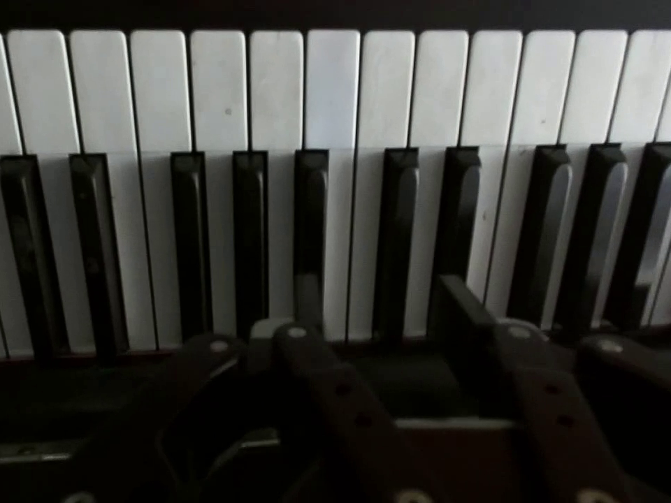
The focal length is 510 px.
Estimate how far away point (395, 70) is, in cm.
21.7
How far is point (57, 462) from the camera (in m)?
0.204
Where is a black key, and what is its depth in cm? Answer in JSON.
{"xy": [21, 177], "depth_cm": 20.9}
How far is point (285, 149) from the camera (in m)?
0.224
